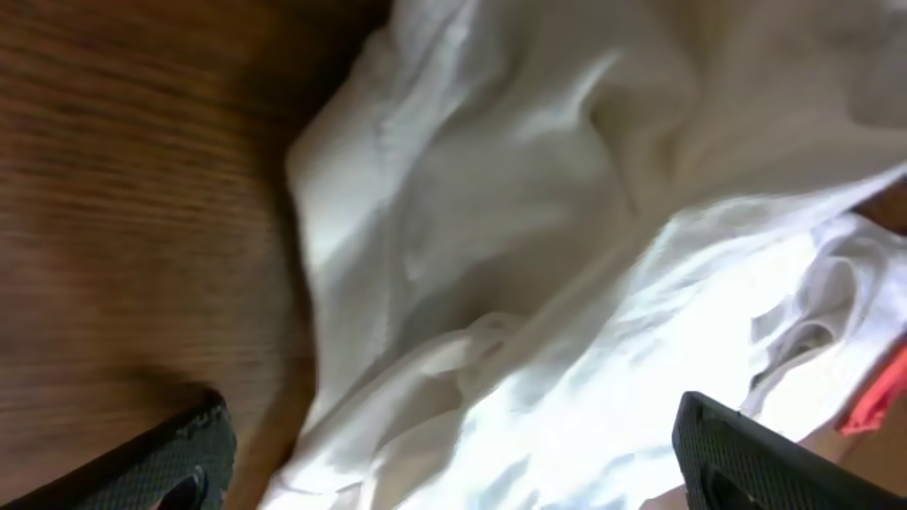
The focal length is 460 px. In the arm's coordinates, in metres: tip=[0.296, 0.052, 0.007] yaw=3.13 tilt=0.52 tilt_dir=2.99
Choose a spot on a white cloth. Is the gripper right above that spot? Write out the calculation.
White cloth: pixel (584, 165)
Spot straight below the gripper: (426, 384)
Error right in the image ≈ 0.033 m
Error up in the image ≈ 0.047 m
Image right, in the arm's axes = (cos(yaw), sin(yaw)) = (cos(3.13), sin(3.13)) = (-1.000, 0.012)
Image up, in the arm's axes = (-sin(yaw), cos(yaw)) = (-0.012, -1.000)
Move = error right × image right + error up × image up = 0.033 × (-1.000, 0.012) + 0.047 × (-0.012, -1.000) = (-0.034, -0.047) m
New position = tip + move = (0.296, 0.052) + (-0.034, -0.047) = (0.262, 0.005) m
Distance to move = √((-0.034)² + (-0.047)²) = 0.058 m
Lined up (within 0.02 m)? 0.058 ≥ 0.02, so no
